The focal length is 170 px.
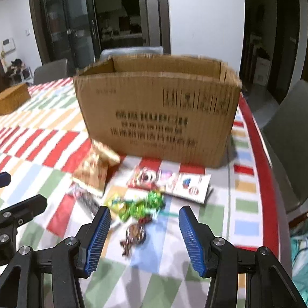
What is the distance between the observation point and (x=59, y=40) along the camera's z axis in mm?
1350

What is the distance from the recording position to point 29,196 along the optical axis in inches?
9.13

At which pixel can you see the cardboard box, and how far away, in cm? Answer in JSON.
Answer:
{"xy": [158, 109], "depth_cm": 20.9}

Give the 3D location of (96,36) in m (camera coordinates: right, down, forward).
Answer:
(-0.543, -1.189, 1.278)

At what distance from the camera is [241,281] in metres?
0.137

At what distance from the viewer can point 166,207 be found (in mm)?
221

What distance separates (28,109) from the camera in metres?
0.521

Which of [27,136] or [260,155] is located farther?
[27,136]

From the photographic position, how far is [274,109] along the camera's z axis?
199.1 centimetres

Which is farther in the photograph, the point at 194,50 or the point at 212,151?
the point at 194,50

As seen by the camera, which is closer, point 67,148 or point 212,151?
point 212,151

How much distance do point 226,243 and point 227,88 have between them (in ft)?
0.521

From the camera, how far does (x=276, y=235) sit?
0.564 feet

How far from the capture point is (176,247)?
181mm

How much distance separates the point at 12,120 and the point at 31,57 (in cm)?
175.2

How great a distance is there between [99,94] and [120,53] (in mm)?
694

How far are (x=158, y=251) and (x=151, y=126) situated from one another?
167 mm

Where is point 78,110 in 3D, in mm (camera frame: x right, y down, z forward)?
(-223, -134, 446)
